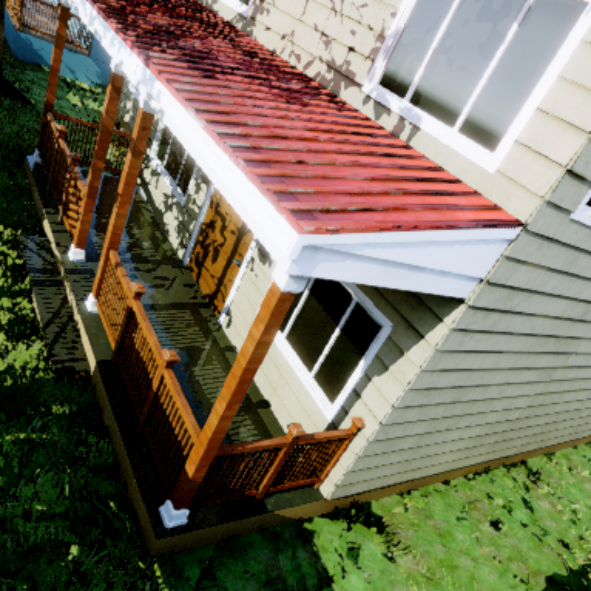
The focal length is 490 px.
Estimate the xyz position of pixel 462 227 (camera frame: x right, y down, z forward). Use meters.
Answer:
(1.18, -0.46, 3.53)

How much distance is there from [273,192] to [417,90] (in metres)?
2.58

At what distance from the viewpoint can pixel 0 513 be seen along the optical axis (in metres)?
4.15

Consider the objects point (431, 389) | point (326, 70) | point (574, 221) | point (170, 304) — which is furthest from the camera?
point (170, 304)

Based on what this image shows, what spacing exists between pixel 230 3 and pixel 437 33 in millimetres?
4256

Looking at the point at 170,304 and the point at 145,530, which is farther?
the point at 170,304

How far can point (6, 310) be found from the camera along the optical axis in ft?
20.5

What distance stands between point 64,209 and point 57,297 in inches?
73.3

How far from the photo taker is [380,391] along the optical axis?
16.1ft

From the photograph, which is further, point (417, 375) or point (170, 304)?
point (170, 304)

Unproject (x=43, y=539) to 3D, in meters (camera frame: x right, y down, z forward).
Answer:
(-2.14, 2.09, 4.06)

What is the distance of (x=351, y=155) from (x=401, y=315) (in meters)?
1.57

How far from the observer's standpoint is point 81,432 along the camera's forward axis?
5127mm

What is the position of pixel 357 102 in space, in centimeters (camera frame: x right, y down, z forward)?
(67, -203, 555)

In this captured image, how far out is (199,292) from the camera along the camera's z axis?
8.03m

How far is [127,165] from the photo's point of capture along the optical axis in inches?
224

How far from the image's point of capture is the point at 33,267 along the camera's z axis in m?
7.08

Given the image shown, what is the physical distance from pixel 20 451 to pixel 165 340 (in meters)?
2.31

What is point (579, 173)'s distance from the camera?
3.80 metres

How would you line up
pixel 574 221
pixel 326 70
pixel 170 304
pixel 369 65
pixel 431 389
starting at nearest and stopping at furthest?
pixel 574 221
pixel 431 389
pixel 369 65
pixel 326 70
pixel 170 304

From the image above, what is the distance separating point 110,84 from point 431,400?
5.26m

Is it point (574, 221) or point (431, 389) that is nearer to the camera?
point (574, 221)

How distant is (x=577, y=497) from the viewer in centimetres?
834
